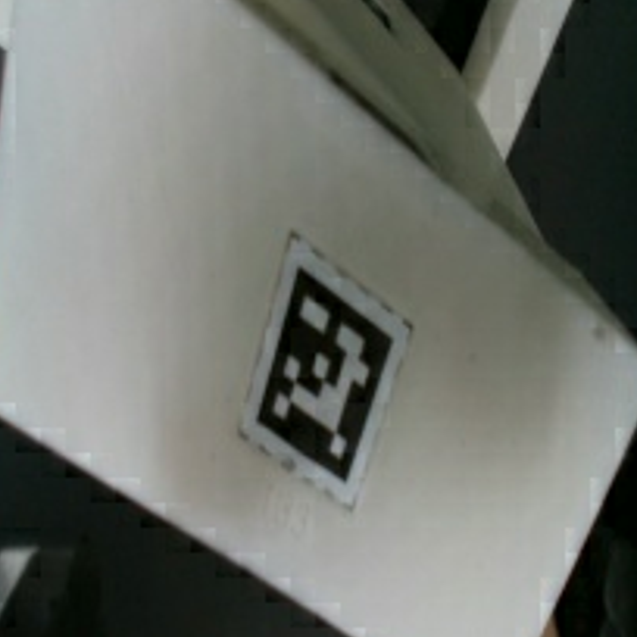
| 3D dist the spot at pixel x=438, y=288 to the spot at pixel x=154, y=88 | 5.2 cm |
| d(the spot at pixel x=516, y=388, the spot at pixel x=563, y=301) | 1.2 cm |
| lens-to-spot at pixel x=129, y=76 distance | 7.8 cm |
